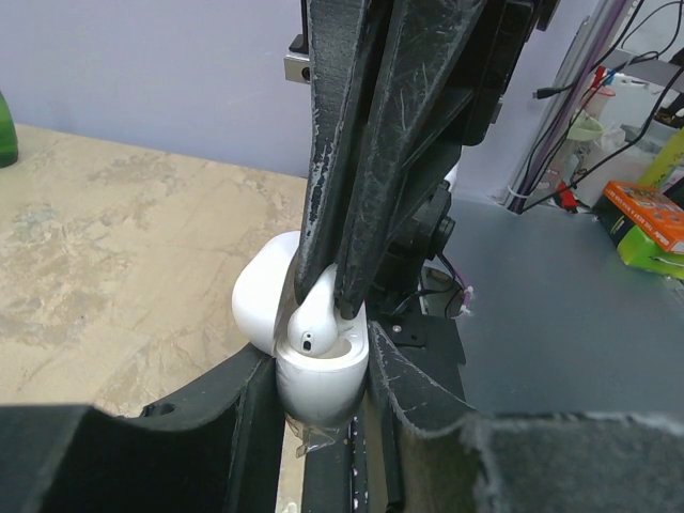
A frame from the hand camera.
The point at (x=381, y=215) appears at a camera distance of 0.099 metres.
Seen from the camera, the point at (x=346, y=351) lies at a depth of 0.106 metres.
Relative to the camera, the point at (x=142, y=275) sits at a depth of 0.455 metres.
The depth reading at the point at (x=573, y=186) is 0.794 metres.
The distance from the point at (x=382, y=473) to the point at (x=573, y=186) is 0.873 metres.
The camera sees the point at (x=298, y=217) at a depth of 0.605 metres.
